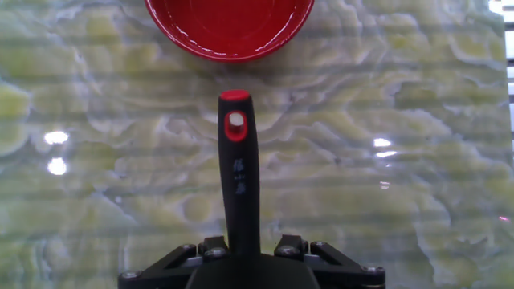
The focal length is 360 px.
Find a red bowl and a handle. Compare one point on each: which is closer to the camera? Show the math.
Red bowl: pixel (227, 30), depth ≈ 37.8 cm
Handle: pixel (238, 148), depth ≈ 22.1 cm
Comparison: 22.1 < 37.8
Answer: handle
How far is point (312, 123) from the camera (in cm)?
38.4
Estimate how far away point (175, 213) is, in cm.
37.4
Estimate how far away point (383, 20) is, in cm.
39.3
